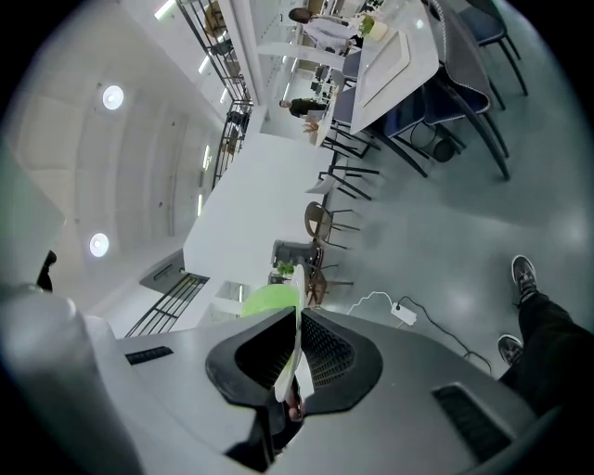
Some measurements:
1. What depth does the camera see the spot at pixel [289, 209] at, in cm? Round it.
316
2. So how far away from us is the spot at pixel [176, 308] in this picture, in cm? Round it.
244
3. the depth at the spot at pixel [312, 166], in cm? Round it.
297
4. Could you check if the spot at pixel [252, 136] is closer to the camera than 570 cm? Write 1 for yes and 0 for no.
1
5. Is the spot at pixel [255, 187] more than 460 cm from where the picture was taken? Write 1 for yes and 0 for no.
0
